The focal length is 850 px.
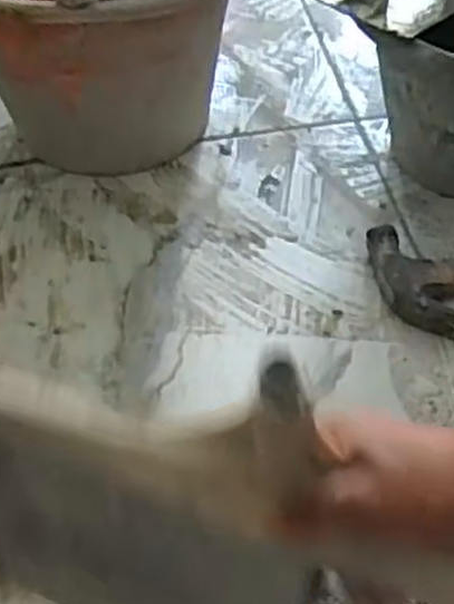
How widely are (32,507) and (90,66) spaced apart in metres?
0.394

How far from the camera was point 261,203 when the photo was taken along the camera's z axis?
2.605ft

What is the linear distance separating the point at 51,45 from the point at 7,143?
0.214 m

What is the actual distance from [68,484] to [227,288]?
282 millimetres

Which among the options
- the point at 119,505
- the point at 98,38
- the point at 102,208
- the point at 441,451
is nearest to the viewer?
the point at 441,451

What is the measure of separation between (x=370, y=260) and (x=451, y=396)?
147 millimetres

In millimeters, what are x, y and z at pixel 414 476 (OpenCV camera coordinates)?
(83, 78, 371)

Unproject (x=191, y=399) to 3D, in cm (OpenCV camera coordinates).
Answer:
(-2.6, 7.3, 63.8)

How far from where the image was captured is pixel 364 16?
0.671m

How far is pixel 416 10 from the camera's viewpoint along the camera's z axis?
673 millimetres

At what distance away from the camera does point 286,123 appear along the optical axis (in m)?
0.883

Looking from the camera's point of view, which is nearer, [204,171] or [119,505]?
[119,505]

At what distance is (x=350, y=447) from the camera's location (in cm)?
39.3

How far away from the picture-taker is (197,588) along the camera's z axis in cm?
44.3

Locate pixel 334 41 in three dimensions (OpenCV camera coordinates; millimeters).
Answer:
(125, -301, 981)

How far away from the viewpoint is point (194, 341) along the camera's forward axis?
676mm

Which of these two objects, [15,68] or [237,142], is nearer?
[15,68]

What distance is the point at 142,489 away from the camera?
455mm

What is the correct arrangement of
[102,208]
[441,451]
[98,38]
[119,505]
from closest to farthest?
[441,451], [119,505], [98,38], [102,208]

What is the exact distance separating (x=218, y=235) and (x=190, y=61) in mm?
160

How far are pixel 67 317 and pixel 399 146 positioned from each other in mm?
342

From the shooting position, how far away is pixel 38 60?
28.22 inches
